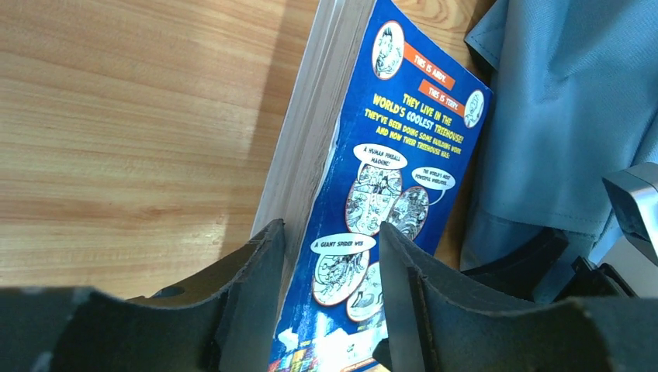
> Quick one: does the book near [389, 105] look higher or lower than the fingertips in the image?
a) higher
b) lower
a
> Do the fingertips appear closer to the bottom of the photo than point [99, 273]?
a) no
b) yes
a
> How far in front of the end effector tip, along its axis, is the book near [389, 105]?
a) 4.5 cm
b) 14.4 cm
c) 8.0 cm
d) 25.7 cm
a
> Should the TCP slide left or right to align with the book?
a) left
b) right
b
